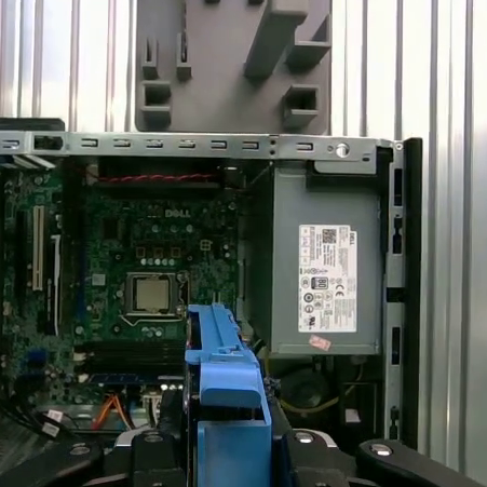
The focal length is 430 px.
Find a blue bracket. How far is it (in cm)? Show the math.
Position in the image: (233, 446)
Edge pixels: (199, 402), (264, 396)
Apparent span = sqrt((264 - 199)**2 + (402 - 396)**2) = 65 px
True span ~ 1.9 cm
Depth = focal length * true span / apparent span = 430 * 1.9 / 65 = 12.6 cm
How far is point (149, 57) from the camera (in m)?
0.440
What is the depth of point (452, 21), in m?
0.472
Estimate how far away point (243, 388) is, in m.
0.125
